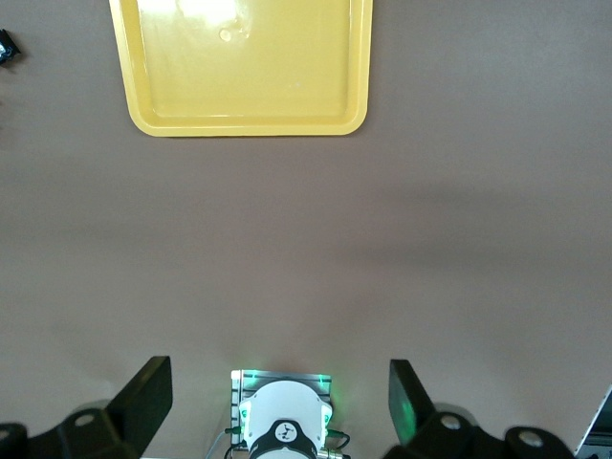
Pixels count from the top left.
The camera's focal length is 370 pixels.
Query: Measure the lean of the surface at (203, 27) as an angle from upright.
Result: 90°
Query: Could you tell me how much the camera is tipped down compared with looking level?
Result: 68°
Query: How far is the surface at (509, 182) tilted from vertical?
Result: 90°
